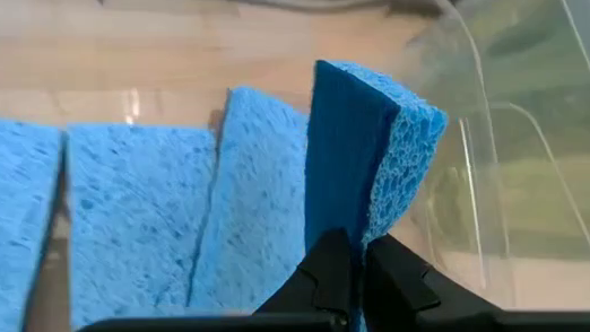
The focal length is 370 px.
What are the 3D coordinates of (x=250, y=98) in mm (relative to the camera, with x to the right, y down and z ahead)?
(-21, -32, 177)

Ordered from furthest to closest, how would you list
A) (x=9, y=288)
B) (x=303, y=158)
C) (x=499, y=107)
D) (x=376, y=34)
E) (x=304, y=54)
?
(x=376, y=34), (x=304, y=54), (x=303, y=158), (x=499, y=107), (x=9, y=288)

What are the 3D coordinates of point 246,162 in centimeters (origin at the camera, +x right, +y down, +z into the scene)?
(-2.2, -0.2, 17.5)

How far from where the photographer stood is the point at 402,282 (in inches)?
2.62

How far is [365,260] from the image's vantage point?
85 mm

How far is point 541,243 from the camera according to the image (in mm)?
180

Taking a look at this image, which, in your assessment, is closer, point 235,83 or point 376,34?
point 235,83

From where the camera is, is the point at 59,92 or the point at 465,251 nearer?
the point at 59,92

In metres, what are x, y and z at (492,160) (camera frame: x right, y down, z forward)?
(0.100, -0.003, 0.180)

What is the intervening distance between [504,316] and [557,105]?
5.24 inches

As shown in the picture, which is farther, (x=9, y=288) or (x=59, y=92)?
(x=59, y=92)

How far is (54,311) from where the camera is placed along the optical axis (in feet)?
0.496

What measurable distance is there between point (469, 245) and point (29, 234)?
23.5 centimetres

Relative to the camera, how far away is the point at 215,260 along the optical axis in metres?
0.166

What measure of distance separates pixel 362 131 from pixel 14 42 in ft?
0.519

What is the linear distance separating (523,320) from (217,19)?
20.3 cm

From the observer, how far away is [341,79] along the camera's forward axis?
0.103 metres

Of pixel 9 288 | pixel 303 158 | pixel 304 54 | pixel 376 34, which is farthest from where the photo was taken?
pixel 376 34

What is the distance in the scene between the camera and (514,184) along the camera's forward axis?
176mm

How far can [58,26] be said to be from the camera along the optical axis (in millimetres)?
168

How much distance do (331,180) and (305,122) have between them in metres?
0.088

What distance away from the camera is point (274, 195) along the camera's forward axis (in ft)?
0.590

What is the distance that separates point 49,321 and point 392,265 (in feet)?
0.481
